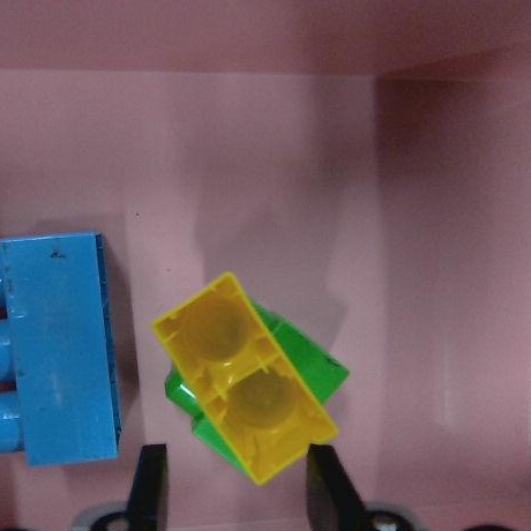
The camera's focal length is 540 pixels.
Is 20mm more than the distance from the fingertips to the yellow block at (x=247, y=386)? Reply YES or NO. NO
